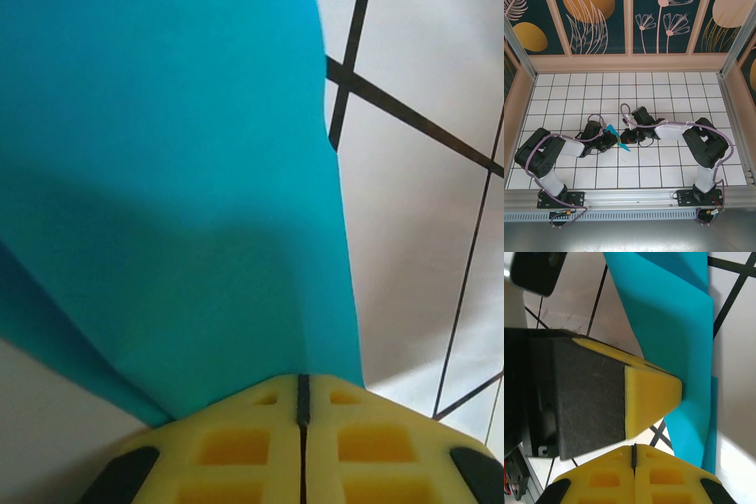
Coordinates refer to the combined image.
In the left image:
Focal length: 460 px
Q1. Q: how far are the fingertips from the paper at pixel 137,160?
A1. Approx. 6.0 centimeters.

